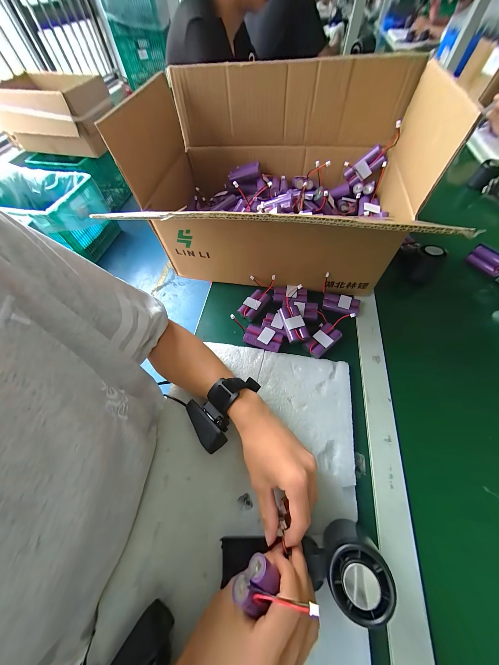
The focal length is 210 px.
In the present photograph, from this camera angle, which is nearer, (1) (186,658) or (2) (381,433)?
(1) (186,658)

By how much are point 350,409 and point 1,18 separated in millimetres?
2979

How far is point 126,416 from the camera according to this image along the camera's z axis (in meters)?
0.241

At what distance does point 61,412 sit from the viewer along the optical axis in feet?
0.540

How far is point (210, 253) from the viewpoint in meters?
0.384

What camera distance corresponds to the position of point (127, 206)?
1.907m

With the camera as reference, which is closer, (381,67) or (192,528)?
(192,528)

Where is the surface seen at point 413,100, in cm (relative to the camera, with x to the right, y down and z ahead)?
(25.3, -35.6, 32.2)

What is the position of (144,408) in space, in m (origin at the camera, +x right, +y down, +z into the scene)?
(-0.147, 0.107, 0.293)

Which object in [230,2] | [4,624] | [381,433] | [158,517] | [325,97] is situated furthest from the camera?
[230,2]

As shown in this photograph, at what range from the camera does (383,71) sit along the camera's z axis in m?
0.312

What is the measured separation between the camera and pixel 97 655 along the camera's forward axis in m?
0.205

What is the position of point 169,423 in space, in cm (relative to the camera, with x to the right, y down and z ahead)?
(-11.9, 13.5, 31.2)

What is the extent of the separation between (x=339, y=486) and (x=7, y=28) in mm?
3001

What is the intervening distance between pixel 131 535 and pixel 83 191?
1.814 m

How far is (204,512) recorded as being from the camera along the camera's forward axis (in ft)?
0.844

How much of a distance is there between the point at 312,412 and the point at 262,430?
10.7 centimetres

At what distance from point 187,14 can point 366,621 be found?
3.957ft

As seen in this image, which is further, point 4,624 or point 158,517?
point 158,517

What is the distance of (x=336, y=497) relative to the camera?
259mm

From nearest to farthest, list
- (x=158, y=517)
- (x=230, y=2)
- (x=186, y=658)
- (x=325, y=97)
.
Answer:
(x=186, y=658) < (x=158, y=517) < (x=325, y=97) < (x=230, y=2)

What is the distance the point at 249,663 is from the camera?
14.9 centimetres

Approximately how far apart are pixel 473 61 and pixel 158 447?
5.594 ft
